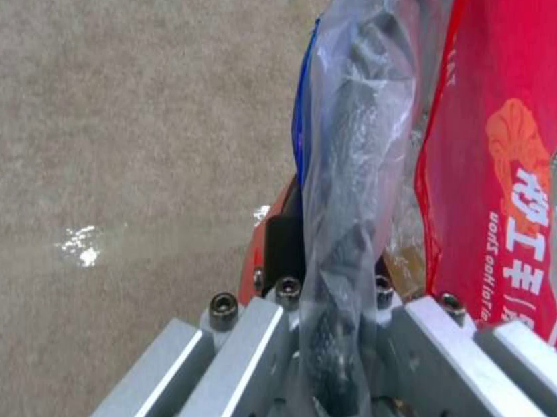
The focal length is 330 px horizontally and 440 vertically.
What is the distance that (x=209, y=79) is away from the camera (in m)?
0.552

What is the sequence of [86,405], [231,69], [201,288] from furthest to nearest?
[231,69]
[201,288]
[86,405]

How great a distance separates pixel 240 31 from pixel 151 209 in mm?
319

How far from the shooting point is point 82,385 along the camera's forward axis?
1.175 ft

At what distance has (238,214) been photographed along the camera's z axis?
470mm

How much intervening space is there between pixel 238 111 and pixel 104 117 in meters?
0.201

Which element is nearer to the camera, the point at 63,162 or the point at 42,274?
the point at 42,274

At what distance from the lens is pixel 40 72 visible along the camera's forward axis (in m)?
0.492

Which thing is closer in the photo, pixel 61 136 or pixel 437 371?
pixel 437 371

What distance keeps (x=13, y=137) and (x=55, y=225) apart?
0.124 m

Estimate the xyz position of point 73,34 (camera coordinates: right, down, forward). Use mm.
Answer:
(-334, -213, 532)

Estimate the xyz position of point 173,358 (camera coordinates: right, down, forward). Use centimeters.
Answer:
(-2.5, 2.7, 7.7)

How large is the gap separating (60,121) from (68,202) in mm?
103

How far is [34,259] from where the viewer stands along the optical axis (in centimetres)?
39.4

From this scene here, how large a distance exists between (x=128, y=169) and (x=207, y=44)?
23.1 cm

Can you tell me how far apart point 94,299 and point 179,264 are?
0.103m

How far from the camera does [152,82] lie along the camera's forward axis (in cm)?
52.6

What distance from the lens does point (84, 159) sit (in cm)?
45.3

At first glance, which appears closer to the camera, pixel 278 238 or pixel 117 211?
pixel 278 238

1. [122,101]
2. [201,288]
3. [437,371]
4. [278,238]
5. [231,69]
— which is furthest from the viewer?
[231,69]

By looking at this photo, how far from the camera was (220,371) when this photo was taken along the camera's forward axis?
7.1cm

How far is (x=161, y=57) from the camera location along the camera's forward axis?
55.0cm

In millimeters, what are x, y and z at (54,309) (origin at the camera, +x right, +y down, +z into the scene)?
(-260, 88, 379)
